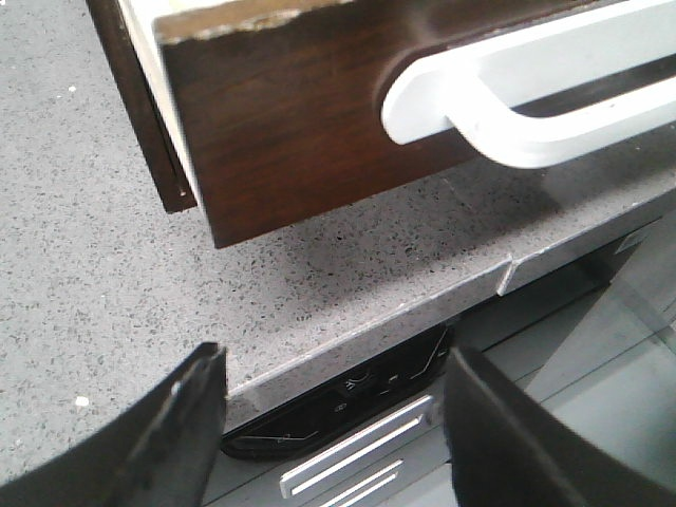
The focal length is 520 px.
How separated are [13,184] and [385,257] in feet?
0.78

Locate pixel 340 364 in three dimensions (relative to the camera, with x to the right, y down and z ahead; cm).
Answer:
(0.1, 7.4, 29.0)

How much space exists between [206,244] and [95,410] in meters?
0.10

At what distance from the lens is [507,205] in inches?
12.96

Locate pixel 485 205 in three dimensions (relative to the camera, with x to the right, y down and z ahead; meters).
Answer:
(0.093, -0.017, 0.329)

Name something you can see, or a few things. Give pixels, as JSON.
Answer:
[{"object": "dark panel", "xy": [349, 401]}]

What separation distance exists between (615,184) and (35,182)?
0.37 meters

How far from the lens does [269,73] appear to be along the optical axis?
0.405ft

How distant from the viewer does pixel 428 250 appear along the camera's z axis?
307 millimetres

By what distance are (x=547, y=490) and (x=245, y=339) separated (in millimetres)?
219

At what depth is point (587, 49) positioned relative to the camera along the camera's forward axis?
16.6 cm

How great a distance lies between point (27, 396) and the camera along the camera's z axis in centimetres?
25.1

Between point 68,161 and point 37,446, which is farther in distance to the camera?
point 68,161

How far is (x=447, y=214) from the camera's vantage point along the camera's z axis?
0.32 meters

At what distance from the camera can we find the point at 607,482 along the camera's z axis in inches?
2.65

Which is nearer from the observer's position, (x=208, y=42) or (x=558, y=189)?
(x=208, y=42)

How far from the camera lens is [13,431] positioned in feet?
0.79

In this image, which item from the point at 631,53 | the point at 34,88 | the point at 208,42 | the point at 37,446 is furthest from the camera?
the point at 34,88
